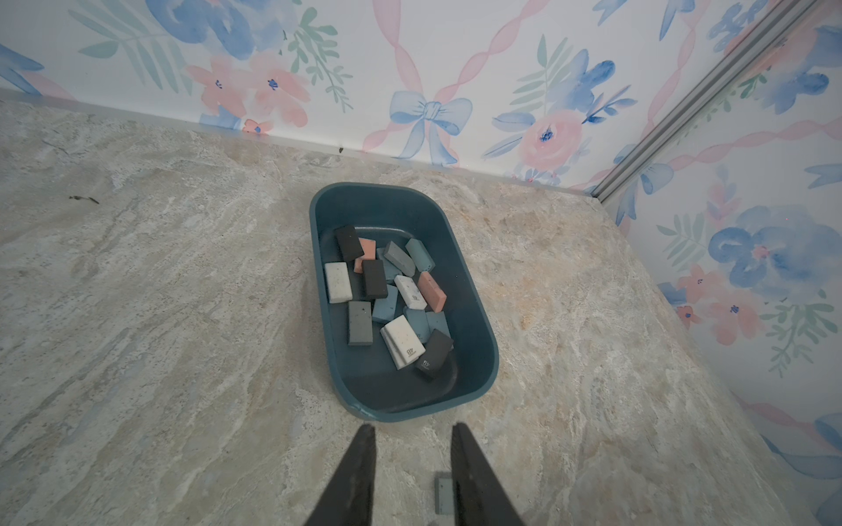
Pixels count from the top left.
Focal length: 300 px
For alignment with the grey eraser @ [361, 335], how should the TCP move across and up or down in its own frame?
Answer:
It's 56 mm left and 109 mm down in the gripper's frame.
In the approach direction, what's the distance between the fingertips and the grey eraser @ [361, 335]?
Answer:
About 181 mm.
